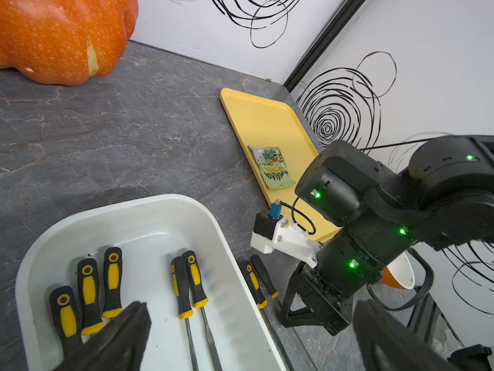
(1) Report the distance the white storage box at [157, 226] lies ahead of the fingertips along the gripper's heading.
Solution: About 6.1 inches along the axis.
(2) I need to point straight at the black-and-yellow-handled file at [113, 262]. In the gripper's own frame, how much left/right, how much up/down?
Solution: Shift 5.4 inches to the left and 3.0 inches down.
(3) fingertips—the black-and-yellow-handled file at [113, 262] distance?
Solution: About 7.4 inches from the black-and-yellow-handled file at [113, 262].
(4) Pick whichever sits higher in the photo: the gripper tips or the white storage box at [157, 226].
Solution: The white storage box at [157, 226] is higher in the photo.
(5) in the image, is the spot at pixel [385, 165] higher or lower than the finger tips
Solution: In the image, the spot at pixel [385, 165] appears higher than the finger tips.
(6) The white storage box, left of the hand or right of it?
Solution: Hmm, left.
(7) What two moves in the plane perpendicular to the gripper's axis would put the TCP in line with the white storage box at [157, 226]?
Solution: The sideways and vertical offset from the gripper's axis to the white storage box at [157, 226] is 4.4 inches to the left and 3.0 inches down.
